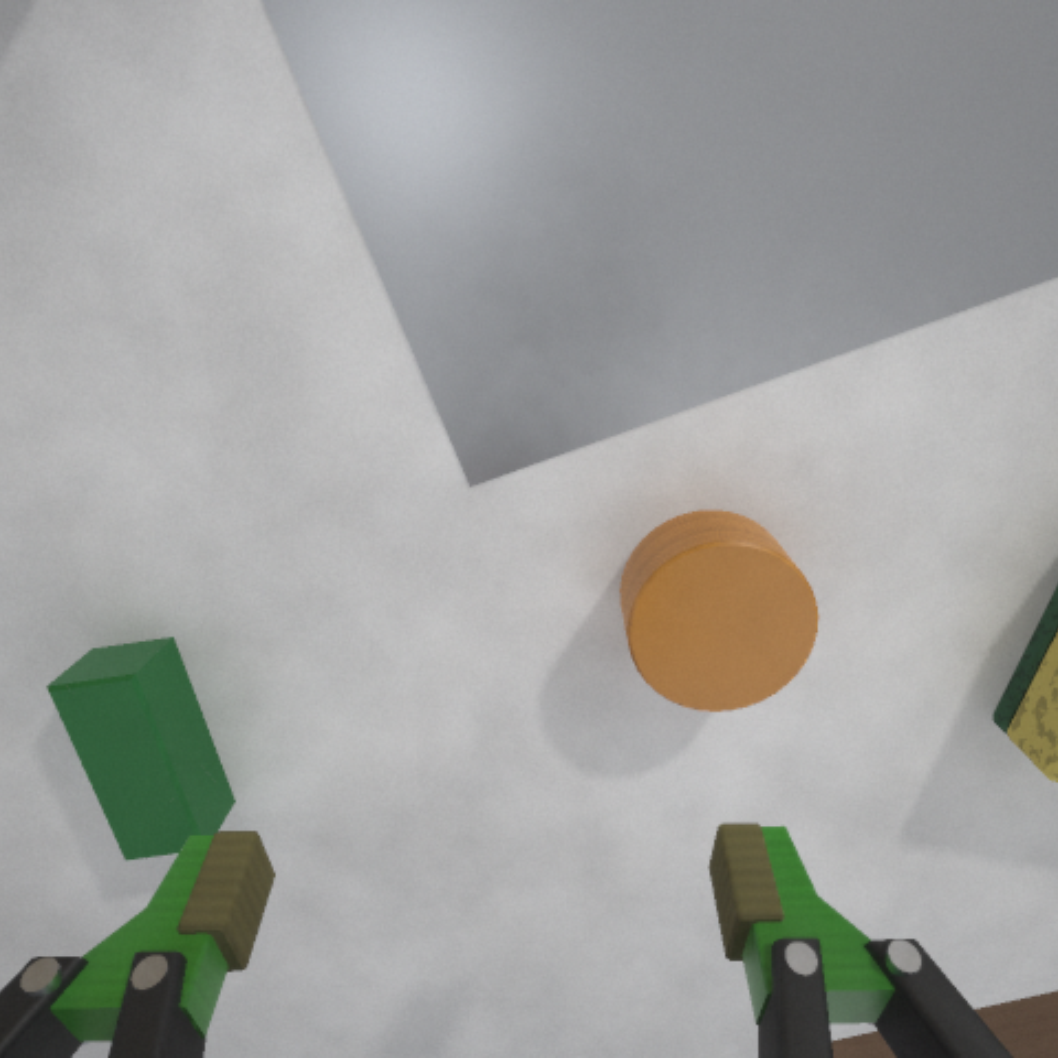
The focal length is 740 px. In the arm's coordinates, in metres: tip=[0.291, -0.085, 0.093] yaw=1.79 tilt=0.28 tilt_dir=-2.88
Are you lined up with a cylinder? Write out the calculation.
Cylinder: at (717, 611)
Going straight down, the gripper lands at: (514, 651)
Error right in the image ≈ 0.047 m
Error up in the image ≈ 0.022 m
Image right, in the arm's axes = (cos(yaw), sin(yaw)) = (cos(1.79), sin(1.79)) = (-0.217, 0.976)
Image up, in the arm's axes = (-sin(yaw), cos(yaw)) = (-0.976, -0.217)
Move = error right × image right + error up × image up = 0.047 × (-0.217, 0.976) + 0.022 × (-0.976, -0.217) = (-0.032, 0.041) m
Target = tip + move = (0.291, -0.085) + (-0.032, 0.041) = (0.259, -0.044) m
Distance to move = √((-0.032)² + 0.041²) = 0.052 m
Lined up (within 0.02 m)? 0.052 ≥ 0.02, so no
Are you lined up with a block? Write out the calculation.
Block: at (144, 746)
Going straight down, the gripper lands at: (514, 651)
Error right in the image ≈ -0.088 m
Error up in the image ≈ -0.014 m
Image right, in the arm's axes = (cos(yaw), sin(yaw)) = (cos(1.79), sin(1.79)) = (-0.217, 0.976)
Image up, in the arm's axes = (-sin(yaw), cos(yaw)) = (-0.976, -0.217)
Move = error right × image right + error up × image up = -0.088 × (-0.217, 0.976) + (-0.014) × (-0.976, -0.217) = (0.033, -0.083) m
Target = tip + move = (0.291, -0.085) + (0.033, -0.083) = (0.324, -0.168) m
Distance to move = √(0.033² + (-0.083)²) = 0.089 m
Lined up (within 0.02 m)? 0.089 ≥ 0.02, so no
